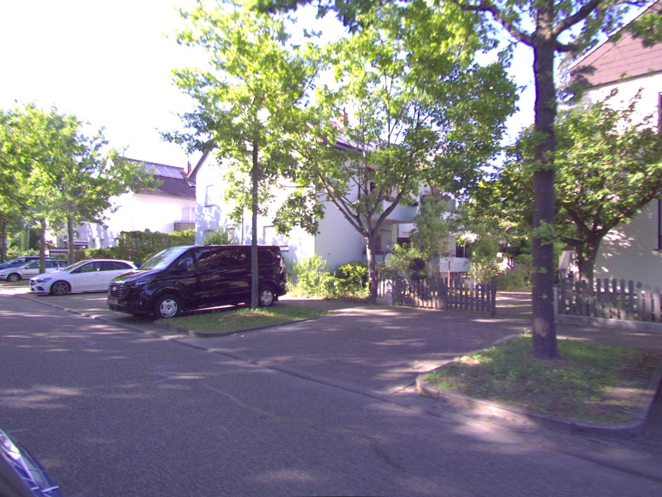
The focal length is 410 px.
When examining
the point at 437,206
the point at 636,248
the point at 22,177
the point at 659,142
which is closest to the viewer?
the point at 659,142

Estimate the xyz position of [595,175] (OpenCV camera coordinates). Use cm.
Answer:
(516, -138, 789)

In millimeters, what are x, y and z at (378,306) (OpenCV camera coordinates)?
(1459, 1699, 12468)

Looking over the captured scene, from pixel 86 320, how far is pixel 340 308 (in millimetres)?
6854

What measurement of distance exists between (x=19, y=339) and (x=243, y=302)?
5.37m

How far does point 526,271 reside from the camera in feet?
76.5

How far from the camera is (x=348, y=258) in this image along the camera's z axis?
20961mm

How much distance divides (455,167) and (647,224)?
5348 millimetres

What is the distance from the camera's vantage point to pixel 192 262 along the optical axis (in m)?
12.4

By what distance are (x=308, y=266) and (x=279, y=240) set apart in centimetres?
348

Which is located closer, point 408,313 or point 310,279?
point 408,313

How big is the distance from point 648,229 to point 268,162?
1036cm

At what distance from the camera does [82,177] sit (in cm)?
2139

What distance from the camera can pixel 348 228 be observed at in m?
21.0

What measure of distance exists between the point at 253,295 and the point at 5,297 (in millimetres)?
14449

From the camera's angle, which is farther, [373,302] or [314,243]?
[314,243]

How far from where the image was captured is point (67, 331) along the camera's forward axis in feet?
29.7

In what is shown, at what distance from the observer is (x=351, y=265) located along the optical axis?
19.4 metres

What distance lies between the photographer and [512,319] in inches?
390

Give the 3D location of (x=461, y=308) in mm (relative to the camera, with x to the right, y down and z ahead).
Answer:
(3498, 1556, 10920)

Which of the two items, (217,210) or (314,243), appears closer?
(314,243)

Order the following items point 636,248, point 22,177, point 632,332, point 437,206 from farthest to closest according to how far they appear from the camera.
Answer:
point 22,177 → point 437,206 → point 636,248 → point 632,332

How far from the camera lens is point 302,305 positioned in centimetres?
1284
